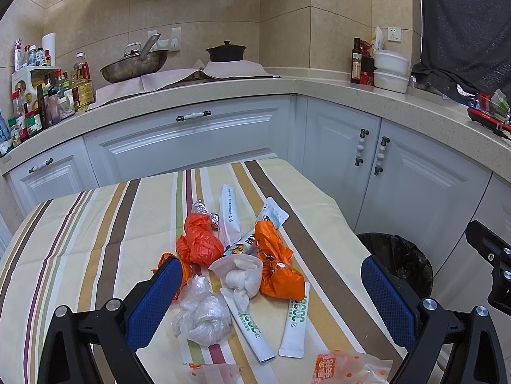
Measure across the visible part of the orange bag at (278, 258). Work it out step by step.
Physical size ≈ 7.0 cm
Opposite edges: (276, 231), (283, 298)
Size in the image = √((283 − 276)² + (298 − 231)²) = 67 px
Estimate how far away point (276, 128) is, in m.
0.85
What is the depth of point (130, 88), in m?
0.59
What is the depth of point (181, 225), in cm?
32.1
